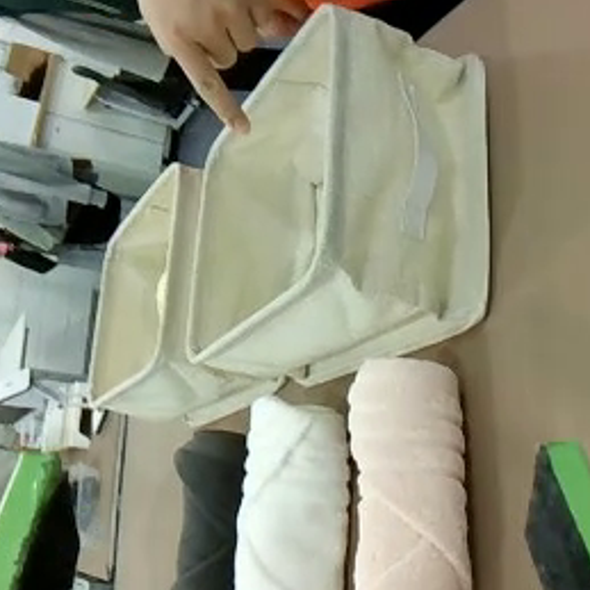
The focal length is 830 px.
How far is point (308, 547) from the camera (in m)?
0.614
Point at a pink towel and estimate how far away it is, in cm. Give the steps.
Location: (408, 443)
Opposite edges: (359, 526), (466, 527)
Span in pixels = √((466 - 359)² + (527 - 526)²) = 107 px
True span ≈ 6.8 cm
Depth = focal length × true span / span in pixels = 830 × 6.8 / 107 = 52.7 cm
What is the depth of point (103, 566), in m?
2.060
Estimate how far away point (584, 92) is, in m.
0.508
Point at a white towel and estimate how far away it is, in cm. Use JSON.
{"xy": [297, 474], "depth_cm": 62.9}
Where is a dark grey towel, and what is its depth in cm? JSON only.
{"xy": [210, 459], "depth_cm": 77.7}
